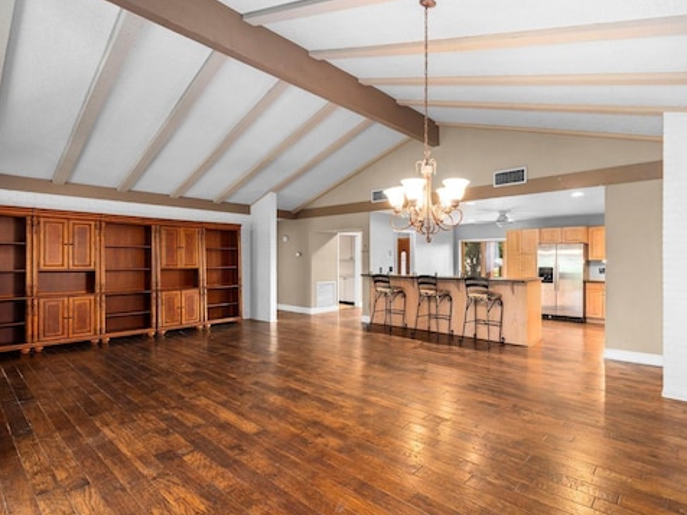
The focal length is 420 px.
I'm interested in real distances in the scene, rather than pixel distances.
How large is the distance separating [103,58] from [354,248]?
28.1ft

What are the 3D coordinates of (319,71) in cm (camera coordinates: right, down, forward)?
(-27, -211, 470)

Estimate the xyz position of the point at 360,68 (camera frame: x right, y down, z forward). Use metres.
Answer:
(0.19, -2.20, 4.84)

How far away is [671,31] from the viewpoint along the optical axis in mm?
2585

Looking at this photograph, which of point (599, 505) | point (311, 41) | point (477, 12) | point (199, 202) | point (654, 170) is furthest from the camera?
point (199, 202)

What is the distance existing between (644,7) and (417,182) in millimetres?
1942

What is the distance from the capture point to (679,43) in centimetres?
275

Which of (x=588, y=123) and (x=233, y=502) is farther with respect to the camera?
(x=588, y=123)

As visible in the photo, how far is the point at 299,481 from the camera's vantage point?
8.23 feet

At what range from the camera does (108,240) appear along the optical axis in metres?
6.99

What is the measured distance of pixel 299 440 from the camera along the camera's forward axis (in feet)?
10.0

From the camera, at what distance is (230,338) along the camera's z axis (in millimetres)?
6907

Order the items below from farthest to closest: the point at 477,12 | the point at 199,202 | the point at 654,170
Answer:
the point at 199,202, the point at 654,170, the point at 477,12

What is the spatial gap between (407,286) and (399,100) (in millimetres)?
3242

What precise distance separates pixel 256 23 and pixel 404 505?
12.8 ft

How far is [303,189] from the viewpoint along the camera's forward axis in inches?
353

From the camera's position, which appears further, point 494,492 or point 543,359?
point 543,359

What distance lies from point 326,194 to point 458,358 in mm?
5091

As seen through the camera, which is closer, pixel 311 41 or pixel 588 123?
pixel 311 41

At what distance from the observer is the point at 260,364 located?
5231mm

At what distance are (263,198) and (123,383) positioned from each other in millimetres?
5215

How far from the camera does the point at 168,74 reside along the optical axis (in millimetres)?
4450

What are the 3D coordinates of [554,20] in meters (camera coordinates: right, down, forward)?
(1.46, -1.64, 2.88)
